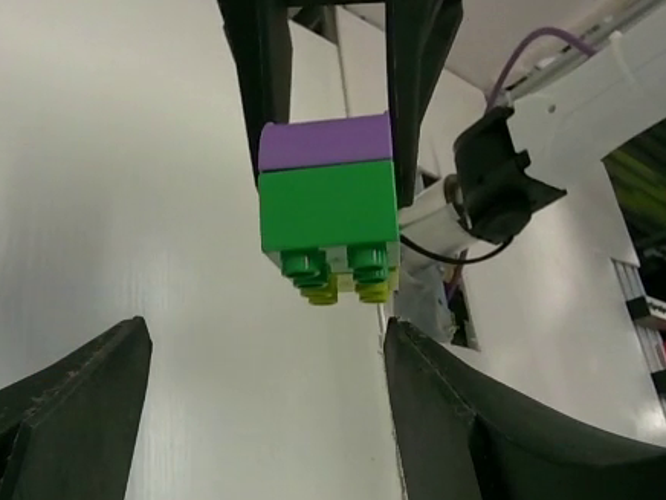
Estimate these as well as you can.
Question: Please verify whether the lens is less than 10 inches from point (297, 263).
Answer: Yes

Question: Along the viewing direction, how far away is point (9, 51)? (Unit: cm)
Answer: Roughly 40 centimeters.

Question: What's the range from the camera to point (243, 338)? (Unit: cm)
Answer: The depth is 43 centimeters.

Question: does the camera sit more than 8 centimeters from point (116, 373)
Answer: Yes

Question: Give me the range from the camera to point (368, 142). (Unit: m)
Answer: Point (368, 142) sits about 0.14 meters away.

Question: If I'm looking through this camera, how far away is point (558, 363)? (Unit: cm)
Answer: 69 centimeters.

